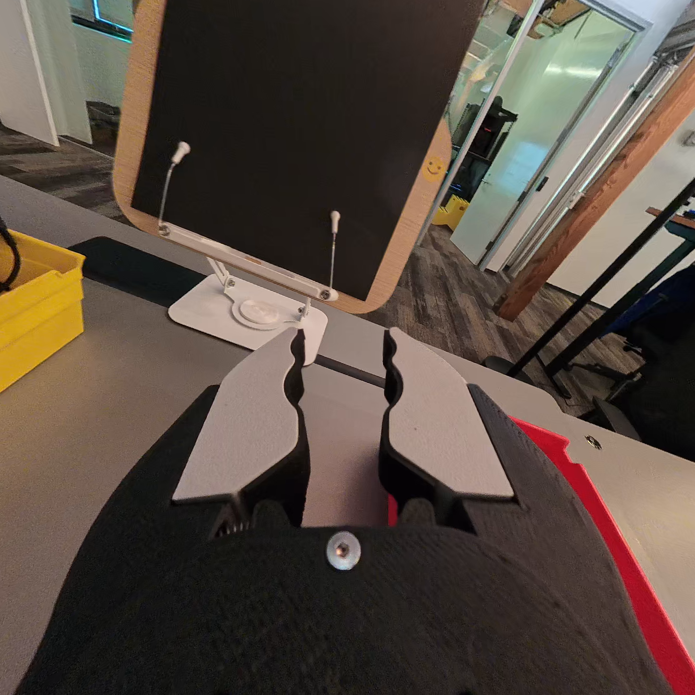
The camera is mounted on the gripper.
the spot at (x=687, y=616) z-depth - 1.2 feet
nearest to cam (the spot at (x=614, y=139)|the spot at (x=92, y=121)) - the spot at (x=92, y=121)
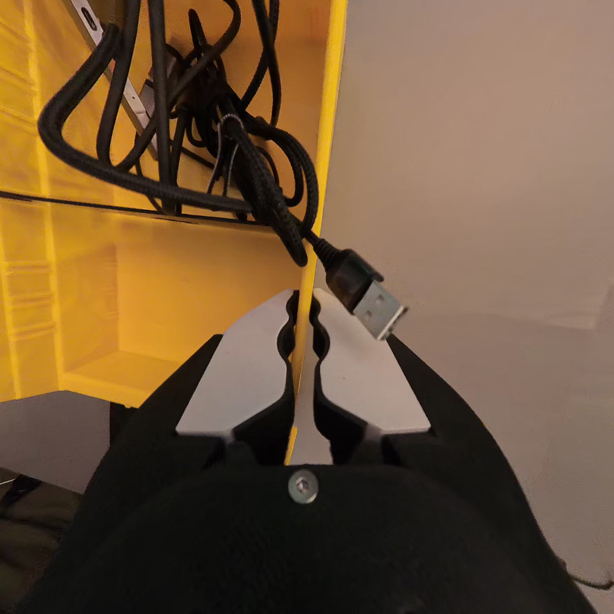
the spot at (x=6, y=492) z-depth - 1.2 feet
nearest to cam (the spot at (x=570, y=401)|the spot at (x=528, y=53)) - the spot at (x=528, y=53)
